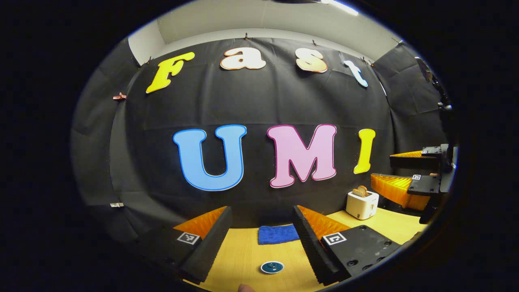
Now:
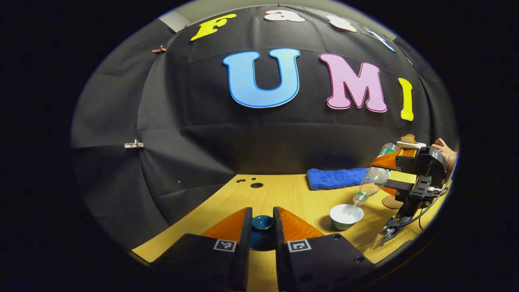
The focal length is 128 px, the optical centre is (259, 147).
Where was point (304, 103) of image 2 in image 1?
[250, 183]
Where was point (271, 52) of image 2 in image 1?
[217, 130]
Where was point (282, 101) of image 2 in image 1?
[227, 186]
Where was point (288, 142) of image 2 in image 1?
[237, 211]
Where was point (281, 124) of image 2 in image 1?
[229, 200]
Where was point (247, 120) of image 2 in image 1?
[201, 196]
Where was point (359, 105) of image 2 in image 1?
[304, 179]
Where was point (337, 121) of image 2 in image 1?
[280, 195]
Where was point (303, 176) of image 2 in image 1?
[256, 230]
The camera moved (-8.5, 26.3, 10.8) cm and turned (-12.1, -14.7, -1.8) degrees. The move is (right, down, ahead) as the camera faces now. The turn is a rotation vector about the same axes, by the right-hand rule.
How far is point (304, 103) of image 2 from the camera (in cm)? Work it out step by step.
Same point in image 1: (250, 183)
Lens distortion: too large to triangulate
Estimated depth ≈ 45.7 cm
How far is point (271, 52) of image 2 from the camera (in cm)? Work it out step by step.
Same point in image 1: (217, 130)
Lens distortion: too large to triangulate
Estimated depth ≈ 39.8 cm
